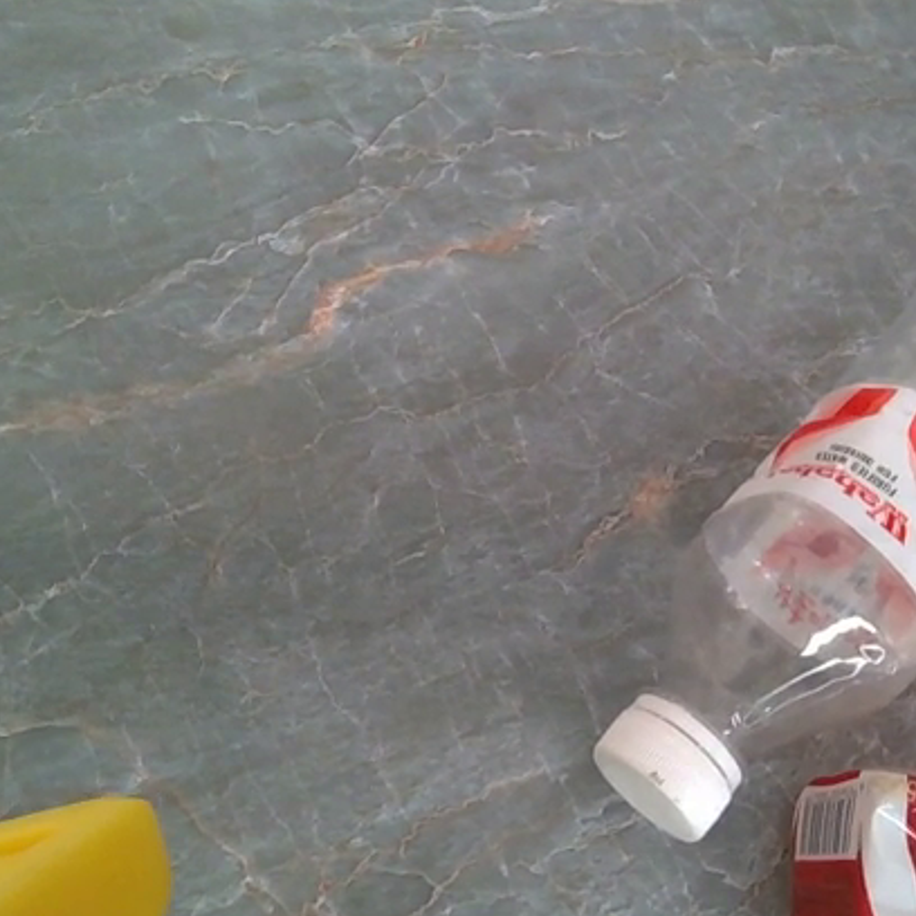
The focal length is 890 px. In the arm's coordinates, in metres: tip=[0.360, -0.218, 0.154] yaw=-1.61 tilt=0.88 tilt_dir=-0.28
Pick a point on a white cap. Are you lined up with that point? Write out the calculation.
White cap: pixel (658, 755)
Where the gripper would land if it went straight down: (455, 867)
Error right in the image ≈ 0.038 m
Error up in the image ≈ 0.023 m
Image right, in the arm's axes = (cos(yaw), sin(yaw)) = (cos(-1.61), sin(-1.61)) = (-0.039, -0.999)
Image up, in the arm's axes = (-sin(yaw), cos(yaw)) = (0.999, -0.039)
Move = error right · image right + error up · image up = 0.038 · (-0.039, -0.999) + 0.023 · (0.999, -0.039) = (0.021, -0.039) m
Target = tip + move = (0.360, -0.218) + (0.021, -0.039) = (0.381, -0.257) m
Distance to move = √(0.021² + (-0.039)²) = 0.044 m
Lined up (within 0.02 m)? 0.044 ≥ 0.02, so no
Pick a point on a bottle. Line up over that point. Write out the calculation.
Bottle: pixel (822, 580)
Where the gripper would land if it went straight down: (455, 867)
Error right in the image ≈ 0.076 m
Error up in the image ≈ 0.062 m
Image right, in the arm's axes = (cos(yaw), sin(yaw)) = (cos(-1.61), sin(-1.61)) = (-0.039, -0.999)
Image up, in the arm's axes = (-sin(yaw), cos(yaw)) = (0.999, -0.039)
Move = error right · image right + error up · image up = 0.076 · (-0.039, -0.999) + 0.062 · (0.999, -0.039) = (0.059, -0.078) m
Target = tip + move = (0.360, -0.218) + (0.059, -0.078) = (0.419, -0.296) m
Distance to move = √(0.059² + (-0.078)²) = 0.098 m
Lined up before moving (within 0.02 m)? 0.098 ≥ 0.02, so no
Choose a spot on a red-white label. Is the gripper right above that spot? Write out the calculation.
Red-white label: pixel (878, 456)
Where the gripper would land if it went straight down: (455, 867)
Error right in the image ≈ 0.091 m
Error up in the image ≈ 0.093 m
Image right, in the arm's axes = (cos(yaw), sin(yaw)) = (cos(-1.61), sin(-1.61)) = (-0.039, -0.999)
Image up, in the arm's axes = (-sin(yaw), cos(yaw)) = (0.999, -0.039)
Move = error right · image right + error up · image up = 0.091 · (-0.039, -0.999) + 0.093 · (0.999, -0.039) = (0.089, -0.095) m
Target = tip + move = (0.360, -0.218) + (0.089, -0.095) = (0.449, -0.313) m
Distance to move = √(0.089² + (-0.095)²) = 0.130 m
Lined up (within 0.02 m)? 0.130 ≥ 0.02, so no
